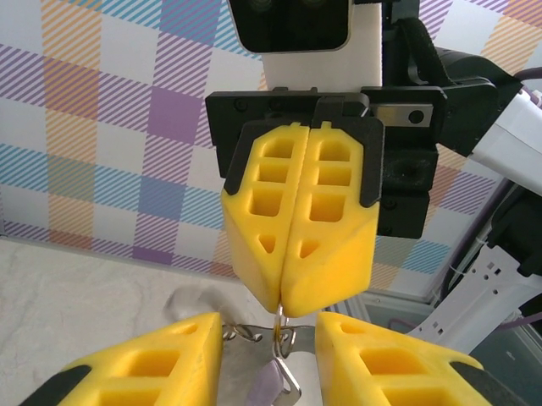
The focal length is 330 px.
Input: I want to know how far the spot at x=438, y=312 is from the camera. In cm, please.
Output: 44.2 cm.
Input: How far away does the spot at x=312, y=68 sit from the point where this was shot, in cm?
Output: 14.1 cm.
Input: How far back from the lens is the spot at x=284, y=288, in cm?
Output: 8.9 cm.
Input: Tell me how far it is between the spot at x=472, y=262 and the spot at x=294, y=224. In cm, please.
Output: 81.1 cm.
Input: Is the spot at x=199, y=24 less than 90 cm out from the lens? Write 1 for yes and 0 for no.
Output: 1
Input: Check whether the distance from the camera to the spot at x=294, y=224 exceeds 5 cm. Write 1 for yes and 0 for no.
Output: 1
